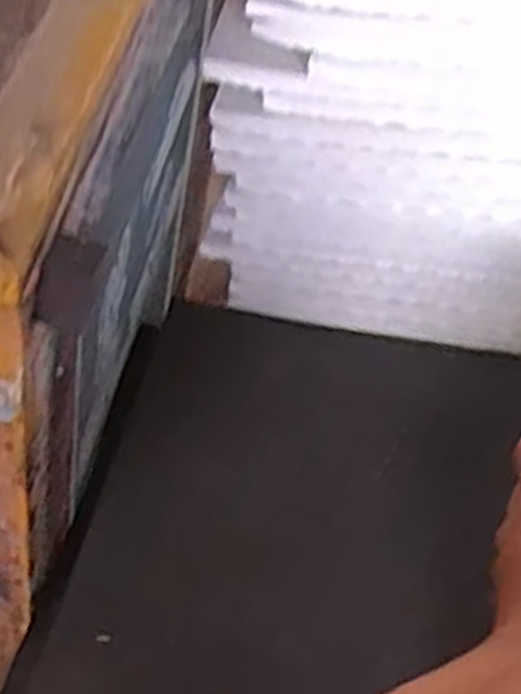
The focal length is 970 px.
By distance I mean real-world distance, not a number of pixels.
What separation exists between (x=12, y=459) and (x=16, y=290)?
0.099 metres

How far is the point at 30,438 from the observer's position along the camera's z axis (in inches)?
14.64

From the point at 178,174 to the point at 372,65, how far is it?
15.9 centimetres

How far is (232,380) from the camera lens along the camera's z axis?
58.3 cm

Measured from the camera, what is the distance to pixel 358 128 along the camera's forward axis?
0.513 m

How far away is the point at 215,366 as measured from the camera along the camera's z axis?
582mm

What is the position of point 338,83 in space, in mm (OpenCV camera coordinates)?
(37, -124, 496)

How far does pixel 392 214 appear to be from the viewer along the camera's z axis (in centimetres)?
54.7

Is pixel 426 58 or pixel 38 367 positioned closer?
pixel 38 367

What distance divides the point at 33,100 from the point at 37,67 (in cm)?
1.8

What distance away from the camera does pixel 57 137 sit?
1.069 ft

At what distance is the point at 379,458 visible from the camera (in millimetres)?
597

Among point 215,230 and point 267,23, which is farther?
point 215,230

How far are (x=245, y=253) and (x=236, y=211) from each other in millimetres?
31

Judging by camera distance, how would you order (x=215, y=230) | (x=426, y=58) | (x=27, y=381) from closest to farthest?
(x=27, y=381)
(x=426, y=58)
(x=215, y=230)

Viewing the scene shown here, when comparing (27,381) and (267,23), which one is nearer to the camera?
(27,381)

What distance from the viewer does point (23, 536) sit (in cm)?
43.0

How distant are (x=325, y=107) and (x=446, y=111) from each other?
0.059 meters

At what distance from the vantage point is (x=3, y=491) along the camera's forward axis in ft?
1.292

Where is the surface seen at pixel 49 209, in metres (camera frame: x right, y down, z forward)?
(-0.066, -0.042, 0.313)

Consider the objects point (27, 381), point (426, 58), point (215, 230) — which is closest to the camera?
point (27, 381)

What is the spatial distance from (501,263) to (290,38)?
16.7 centimetres

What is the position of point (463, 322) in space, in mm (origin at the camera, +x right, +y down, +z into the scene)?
(121, -13, 589)
